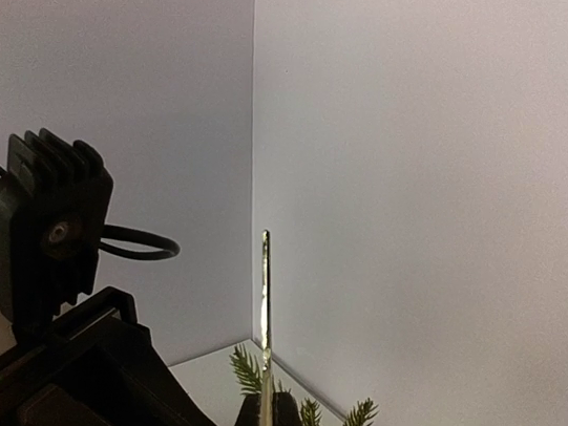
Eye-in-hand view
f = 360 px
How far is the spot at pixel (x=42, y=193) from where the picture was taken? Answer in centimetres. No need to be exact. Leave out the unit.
7
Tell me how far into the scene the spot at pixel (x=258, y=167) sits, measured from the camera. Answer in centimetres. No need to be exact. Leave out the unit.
66
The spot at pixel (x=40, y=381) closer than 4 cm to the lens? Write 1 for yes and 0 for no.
0
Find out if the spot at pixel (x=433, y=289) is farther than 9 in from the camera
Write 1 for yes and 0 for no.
1
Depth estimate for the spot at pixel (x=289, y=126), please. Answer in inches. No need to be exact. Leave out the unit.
23
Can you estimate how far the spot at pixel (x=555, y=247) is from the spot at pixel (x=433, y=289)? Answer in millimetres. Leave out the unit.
162
